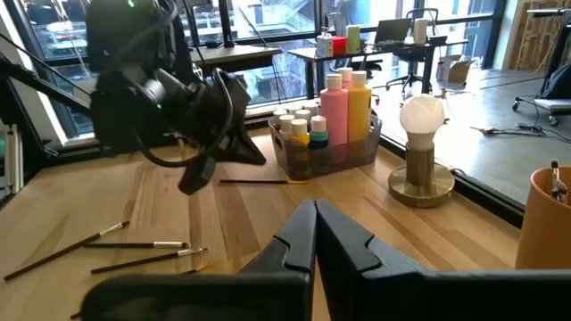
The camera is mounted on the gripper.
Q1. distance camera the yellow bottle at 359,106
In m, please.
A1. The yellow bottle at 359,106 sits about 0.522 metres away.

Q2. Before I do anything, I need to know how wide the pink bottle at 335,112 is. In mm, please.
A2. 46 millimetres, roughly.

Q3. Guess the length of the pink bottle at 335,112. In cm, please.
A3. I'd guess 12.5 centimetres.

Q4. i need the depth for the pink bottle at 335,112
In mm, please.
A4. I'd estimate 516 millimetres.

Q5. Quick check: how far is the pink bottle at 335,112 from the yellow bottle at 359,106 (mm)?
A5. Around 47 millimetres, point to point.

